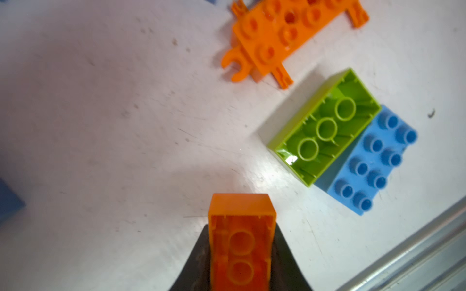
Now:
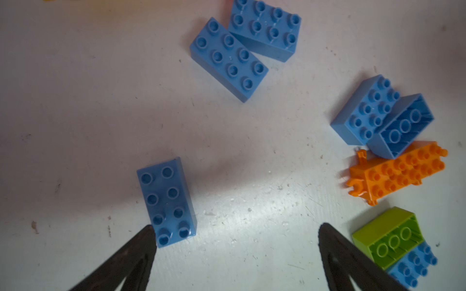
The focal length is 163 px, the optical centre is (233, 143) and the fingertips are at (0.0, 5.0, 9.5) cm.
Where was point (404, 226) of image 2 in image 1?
[340, 97]
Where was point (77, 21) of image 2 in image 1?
out of view
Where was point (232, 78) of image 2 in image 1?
out of view
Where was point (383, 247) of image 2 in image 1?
[310, 145]
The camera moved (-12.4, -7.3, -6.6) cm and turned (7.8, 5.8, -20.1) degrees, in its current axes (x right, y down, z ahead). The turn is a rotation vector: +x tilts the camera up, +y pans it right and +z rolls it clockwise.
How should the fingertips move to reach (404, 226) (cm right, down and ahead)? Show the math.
Match in image 1: (340, 97)
Lens distortion: small
Without the rotation = (340, 97) rotated by (-7.8, -5.8, 20.1) degrees = (322, 155)
Shift in x = 322 − 404 = -82 px
Pixels from centre = 322 − 233 = 89 px
Depth = (focal length × move right − pixels from centre × move ahead) ÷ shift = (163 × (-12.4) − 89 × (-6.6)) ÷ (-82) = (-2021.2 − (-587.4)) ÷ (-82) = -1433.8 ÷ (-82) = 17.5 cm
Right of the camera ≈ 18.4 cm
Down from the camera ≈ 8.4 cm
From the fingertips = (right, down, depth) − fingertips = (18.4, 8.4, 17.5) − (0.0, 5.0, 9.5) = (18.4, 3.4, 8.0) cm
Is that point where the fingertips would close? no
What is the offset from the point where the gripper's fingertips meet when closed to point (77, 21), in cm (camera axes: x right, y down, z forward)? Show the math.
Match in image 1: out of view, so can't triangulate
Estimated depth ≈ 13.6 cm
Right of the camera ≈ -13.1 cm
Down from the camera ≈ -9.5 cm
From the fingertips = (right, down, depth) − fingertips = (-13.1, -9.5, 13.6) − (0.0, 5.0, 9.5) = (-13.1, -14.5, 4.1) cm
Is that point where the fingertips would close? no
